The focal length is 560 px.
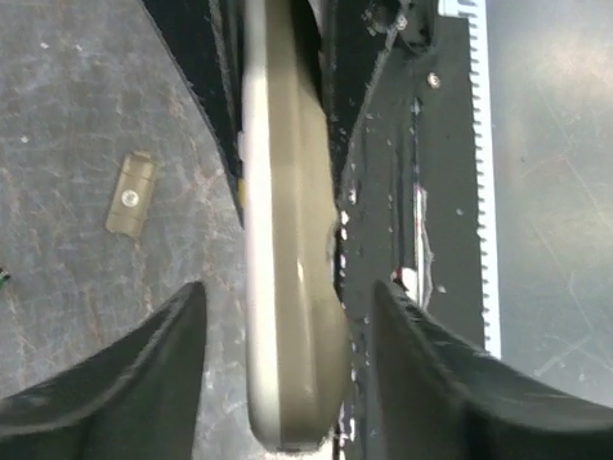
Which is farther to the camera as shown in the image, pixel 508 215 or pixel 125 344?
pixel 508 215

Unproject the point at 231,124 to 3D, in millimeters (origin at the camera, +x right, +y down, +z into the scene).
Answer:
(-20, -28, 149)

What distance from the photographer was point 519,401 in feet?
0.239

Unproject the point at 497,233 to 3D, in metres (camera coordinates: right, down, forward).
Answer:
(0.152, 0.003, 0.446)

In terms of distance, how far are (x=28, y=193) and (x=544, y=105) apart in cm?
41.3

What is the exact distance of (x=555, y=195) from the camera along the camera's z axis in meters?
0.463

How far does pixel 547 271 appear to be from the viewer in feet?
1.476

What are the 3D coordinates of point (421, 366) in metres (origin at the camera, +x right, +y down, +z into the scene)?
(0.018, 0.022, 0.089)

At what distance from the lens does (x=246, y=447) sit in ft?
1.253

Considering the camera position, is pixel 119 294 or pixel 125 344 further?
pixel 119 294

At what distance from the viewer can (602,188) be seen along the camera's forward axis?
473 millimetres

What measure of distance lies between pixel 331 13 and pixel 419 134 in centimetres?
32.9

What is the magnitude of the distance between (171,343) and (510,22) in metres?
0.476

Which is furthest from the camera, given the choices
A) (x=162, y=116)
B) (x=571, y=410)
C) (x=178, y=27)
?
(x=162, y=116)

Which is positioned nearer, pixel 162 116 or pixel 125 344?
pixel 125 344

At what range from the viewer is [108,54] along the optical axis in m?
0.404

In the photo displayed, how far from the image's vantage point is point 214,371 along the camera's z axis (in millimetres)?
385

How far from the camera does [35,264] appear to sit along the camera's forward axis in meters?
0.370

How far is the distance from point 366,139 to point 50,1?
10.09 inches

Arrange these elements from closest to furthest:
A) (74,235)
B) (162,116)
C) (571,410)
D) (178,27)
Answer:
(571,410) < (178,27) < (74,235) < (162,116)

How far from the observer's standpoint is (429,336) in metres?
0.103

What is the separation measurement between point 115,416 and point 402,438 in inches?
2.19

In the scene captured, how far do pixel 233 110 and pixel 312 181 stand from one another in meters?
0.032
